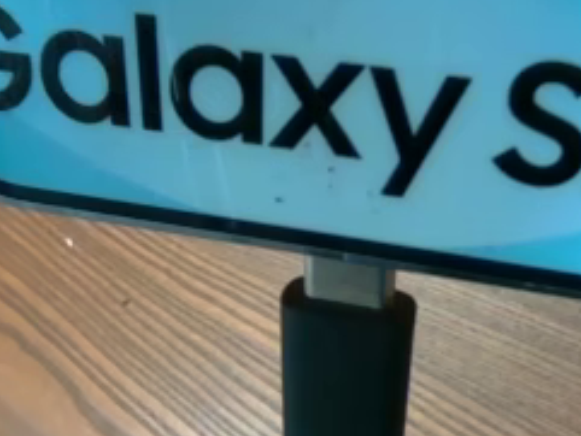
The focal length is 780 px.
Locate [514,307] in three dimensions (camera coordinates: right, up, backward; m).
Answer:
(0.092, -0.037, -0.314)

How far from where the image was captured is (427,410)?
330 millimetres

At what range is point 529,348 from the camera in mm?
307

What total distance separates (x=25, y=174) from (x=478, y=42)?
36 millimetres

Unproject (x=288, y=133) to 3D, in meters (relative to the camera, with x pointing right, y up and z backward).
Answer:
(0.000, 0.006, -0.056)

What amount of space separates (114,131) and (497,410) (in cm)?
28.3

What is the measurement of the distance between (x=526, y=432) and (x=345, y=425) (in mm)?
247

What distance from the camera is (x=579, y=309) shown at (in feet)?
0.976

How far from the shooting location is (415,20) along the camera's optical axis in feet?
0.166

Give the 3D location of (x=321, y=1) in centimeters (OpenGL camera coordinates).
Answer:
(0.2, 1.4, -5.2)

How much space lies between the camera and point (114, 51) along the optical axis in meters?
0.057

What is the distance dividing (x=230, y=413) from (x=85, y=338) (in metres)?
0.125

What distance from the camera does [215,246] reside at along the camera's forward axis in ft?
1.390

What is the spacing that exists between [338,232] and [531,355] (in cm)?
27.1

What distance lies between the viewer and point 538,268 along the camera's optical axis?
0.178 feet

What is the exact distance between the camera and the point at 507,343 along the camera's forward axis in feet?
1.026

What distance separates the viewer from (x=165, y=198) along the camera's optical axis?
6.0 centimetres

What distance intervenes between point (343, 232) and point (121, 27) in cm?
2.1
